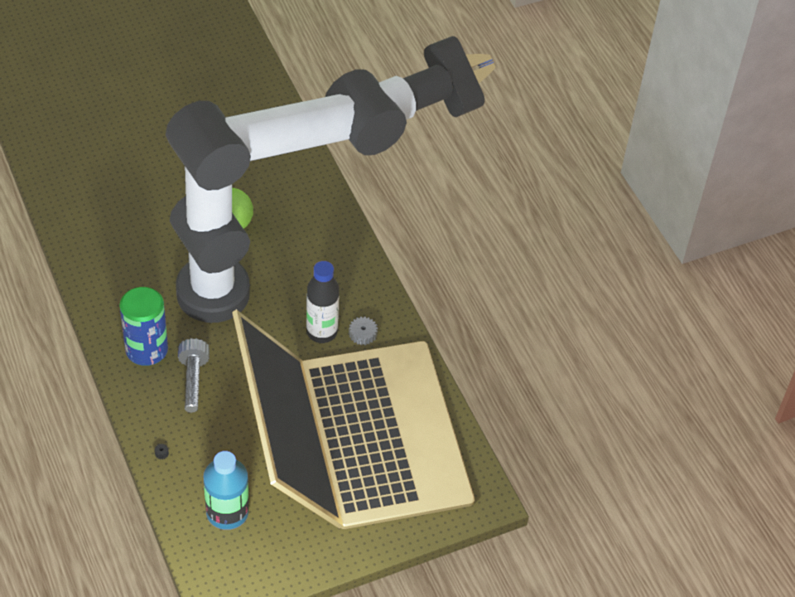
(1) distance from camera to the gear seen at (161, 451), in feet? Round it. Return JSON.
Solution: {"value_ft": 8}
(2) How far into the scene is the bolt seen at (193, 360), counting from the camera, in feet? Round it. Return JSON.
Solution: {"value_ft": 9}
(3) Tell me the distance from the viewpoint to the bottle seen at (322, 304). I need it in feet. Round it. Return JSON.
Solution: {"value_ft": 9}
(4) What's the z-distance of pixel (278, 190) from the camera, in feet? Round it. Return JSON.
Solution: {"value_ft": 9}
